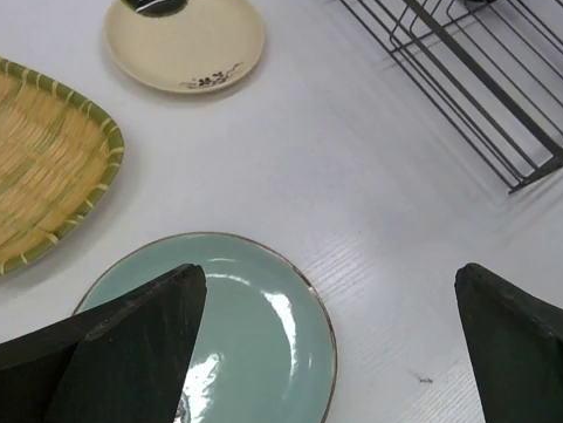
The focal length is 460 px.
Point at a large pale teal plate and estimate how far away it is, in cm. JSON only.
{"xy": [260, 376], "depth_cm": 34.9}
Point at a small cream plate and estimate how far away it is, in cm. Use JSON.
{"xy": [183, 33], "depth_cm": 46.4}
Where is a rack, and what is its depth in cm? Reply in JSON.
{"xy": [539, 72], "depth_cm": 55.0}
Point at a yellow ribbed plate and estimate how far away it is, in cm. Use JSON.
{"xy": [47, 148], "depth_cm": 38.0}
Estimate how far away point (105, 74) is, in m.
0.43
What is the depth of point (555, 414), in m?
0.08
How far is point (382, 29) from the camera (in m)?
0.53
